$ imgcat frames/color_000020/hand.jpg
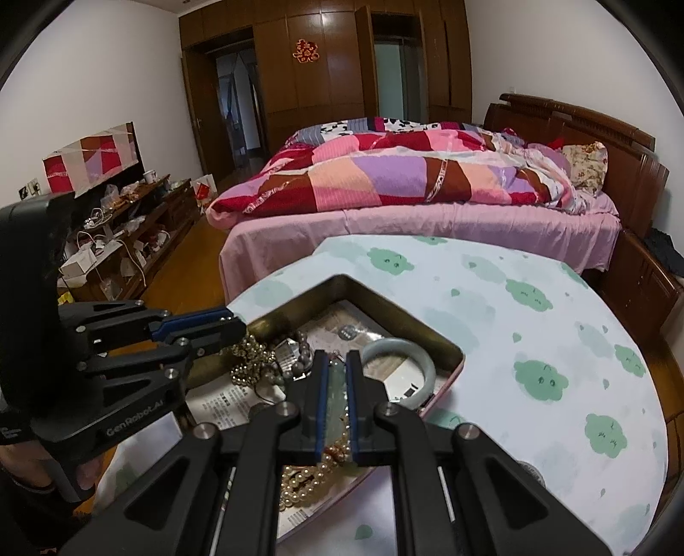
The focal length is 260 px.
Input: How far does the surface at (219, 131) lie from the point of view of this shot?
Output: 3.062 metres
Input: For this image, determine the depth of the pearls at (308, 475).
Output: 0.146 metres
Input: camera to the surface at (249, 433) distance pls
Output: 0.066 metres
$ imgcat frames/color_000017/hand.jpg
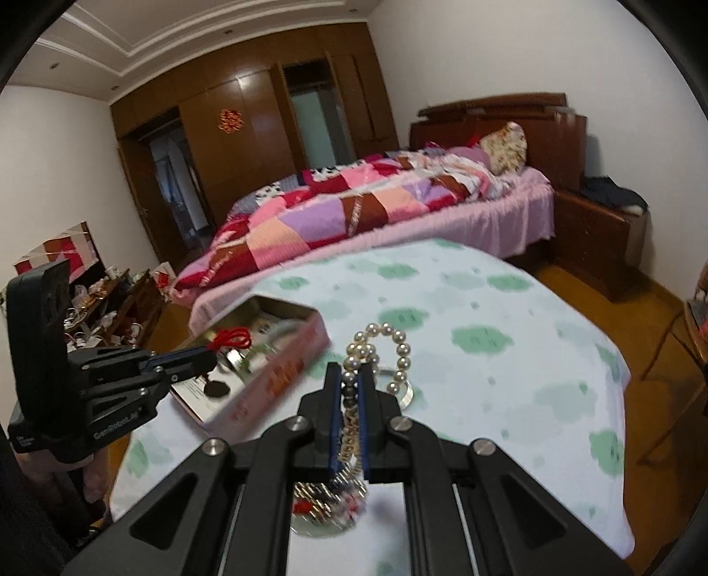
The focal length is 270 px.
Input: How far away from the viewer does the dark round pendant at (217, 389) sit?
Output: 0.307 metres
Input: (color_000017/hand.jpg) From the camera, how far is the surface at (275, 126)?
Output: 2.733 metres
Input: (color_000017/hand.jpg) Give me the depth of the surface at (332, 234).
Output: 1.026 metres
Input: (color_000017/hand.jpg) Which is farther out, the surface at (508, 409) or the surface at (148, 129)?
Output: the surface at (148, 129)
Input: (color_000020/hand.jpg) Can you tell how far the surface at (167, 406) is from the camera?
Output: 0.095 metres
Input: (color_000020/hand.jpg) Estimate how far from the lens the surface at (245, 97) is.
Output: 3.498 metres
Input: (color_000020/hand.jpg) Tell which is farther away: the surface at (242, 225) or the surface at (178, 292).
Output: the surface at (178, 292)
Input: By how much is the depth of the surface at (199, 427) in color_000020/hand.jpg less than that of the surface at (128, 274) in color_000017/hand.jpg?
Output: 1.609 metres
